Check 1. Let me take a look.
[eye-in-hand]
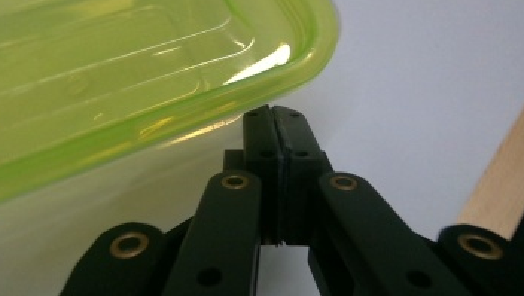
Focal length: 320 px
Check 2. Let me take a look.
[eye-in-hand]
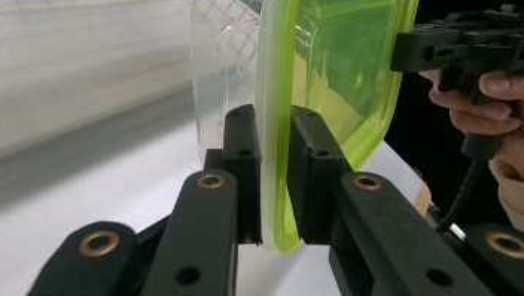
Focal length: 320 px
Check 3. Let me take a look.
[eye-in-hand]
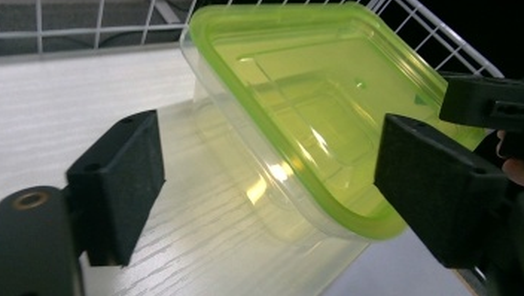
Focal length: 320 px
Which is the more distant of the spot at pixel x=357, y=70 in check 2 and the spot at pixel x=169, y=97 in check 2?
the spot at pixel x=169, y=97 in check 2

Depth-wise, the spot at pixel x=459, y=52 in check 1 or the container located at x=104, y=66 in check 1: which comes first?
the container located at x=104, y=66 in check 1

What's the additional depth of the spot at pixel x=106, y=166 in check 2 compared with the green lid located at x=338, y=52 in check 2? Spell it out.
eight centimetres

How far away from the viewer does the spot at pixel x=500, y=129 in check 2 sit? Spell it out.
twenty-five centimetres

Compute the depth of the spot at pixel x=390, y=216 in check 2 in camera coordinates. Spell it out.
seven centimetres

